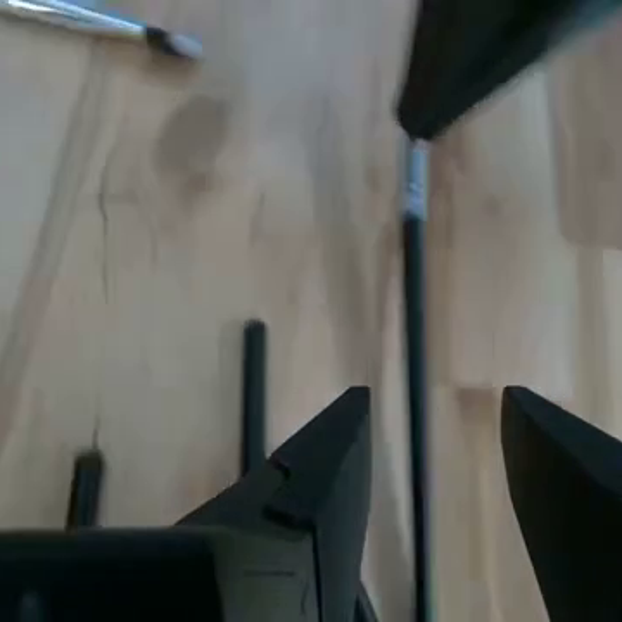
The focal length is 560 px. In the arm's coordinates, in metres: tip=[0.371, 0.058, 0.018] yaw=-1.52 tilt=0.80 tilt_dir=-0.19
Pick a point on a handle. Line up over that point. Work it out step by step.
Handle: pixel (415, 348)
Spot straight below the gripper: (403, 437)
Error right in the image ≈ 0.003 m
Error up in the image ≈ 0.023 m
Image right, in the arm's axes = (cos(yaw), sin(yaw)) = (cos(-1.52), sin(-1.52)) = (0.051, -0.999)
Image up, in the arm's axes = (-sin(yaw), cos(yaw)) = (0.999, 0.051)
Move = error right * image right + error up * image up = 0.003 * (0.051, -0.999) + 0.023 * (0.999, 0.051) = (0.023, -0.002) m
New position = tip + move = (0.371, 0.058) + (0.023, -0.002) = (0.394, 0.056) m
Length of the move = sqrt(0.023^2 + (-0.002)^2) = 0.023 m
Lined up before moving (within 0.02 m)? 0.023 >= 0.02, so no
